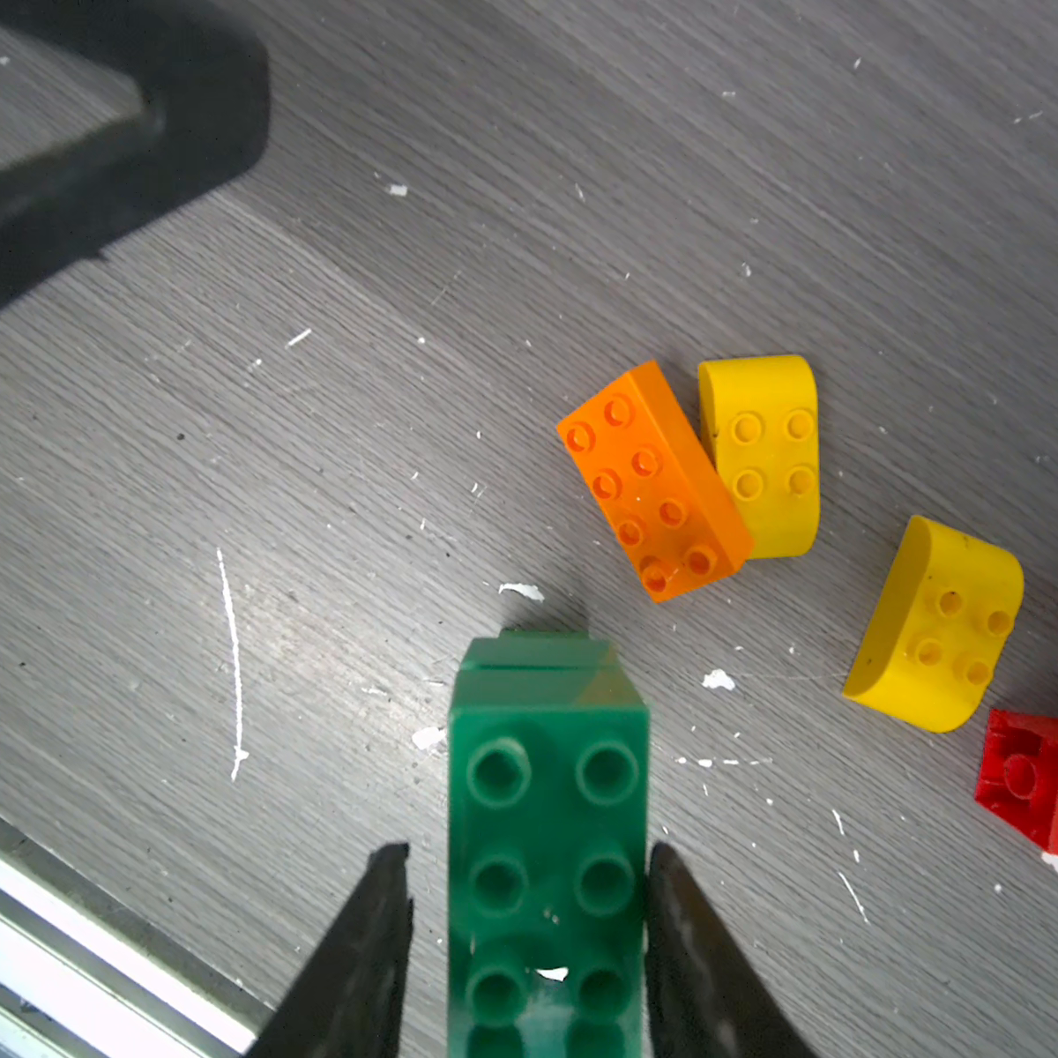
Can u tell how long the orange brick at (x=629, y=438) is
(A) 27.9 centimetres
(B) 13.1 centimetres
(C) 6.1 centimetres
C
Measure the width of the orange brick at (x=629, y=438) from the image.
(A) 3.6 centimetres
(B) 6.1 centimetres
A
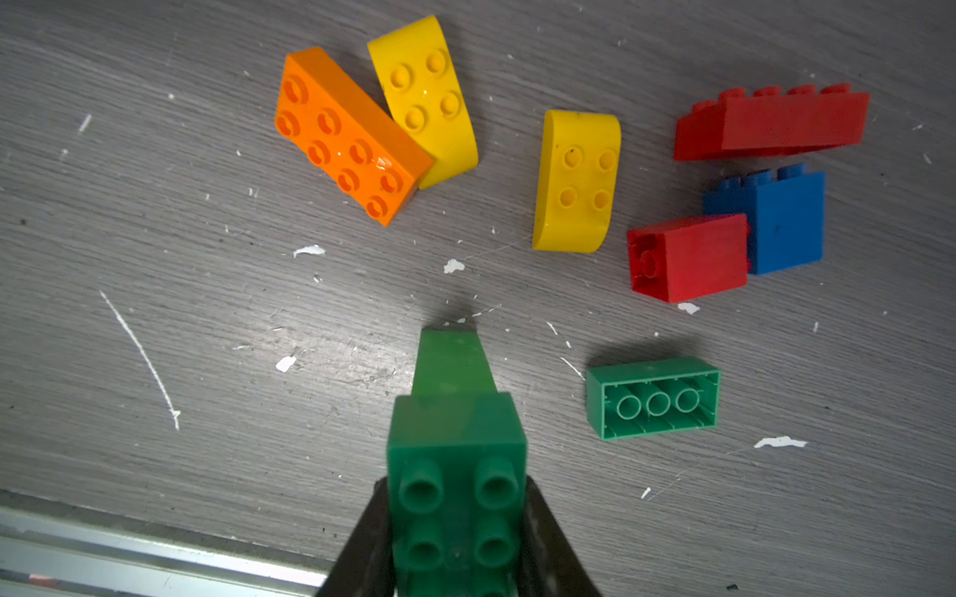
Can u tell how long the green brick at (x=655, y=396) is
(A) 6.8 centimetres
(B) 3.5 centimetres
A
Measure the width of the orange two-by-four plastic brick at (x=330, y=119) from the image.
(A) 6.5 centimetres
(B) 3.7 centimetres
B
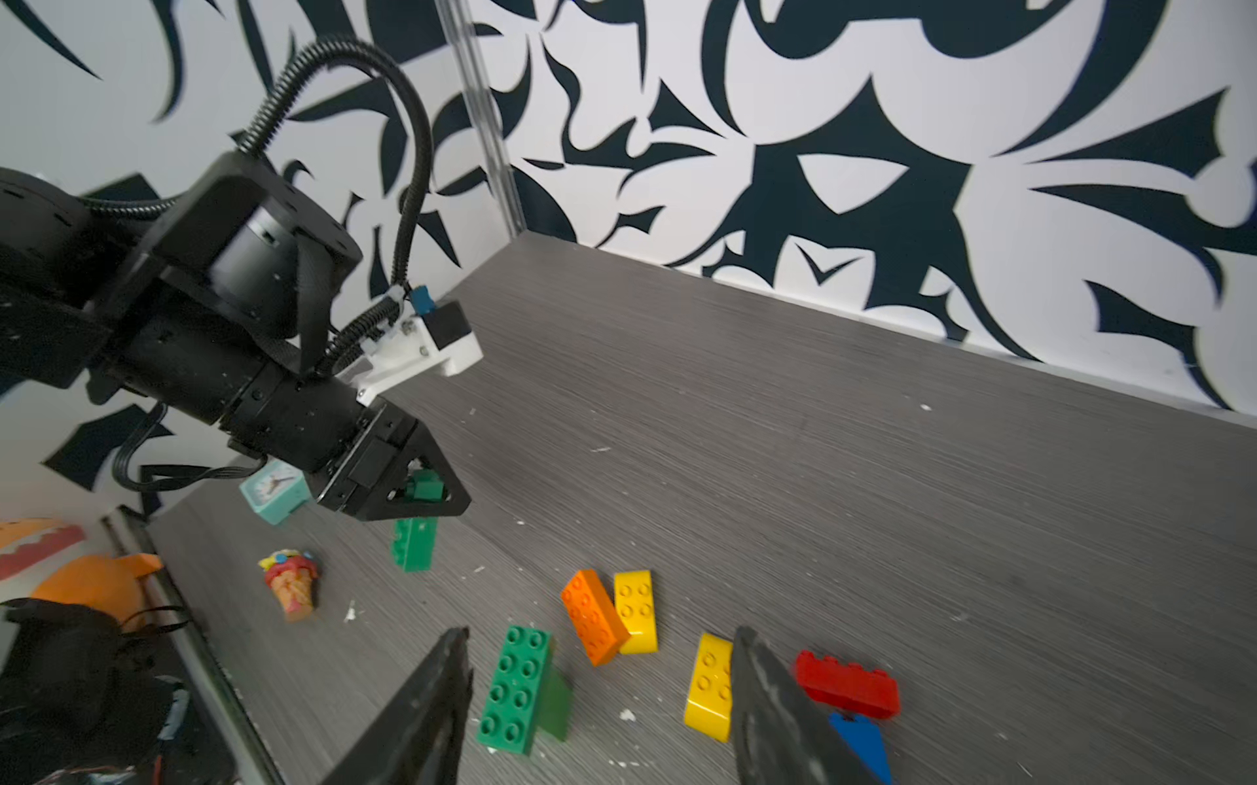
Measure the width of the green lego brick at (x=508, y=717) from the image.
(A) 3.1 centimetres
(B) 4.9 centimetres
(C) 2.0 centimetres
A
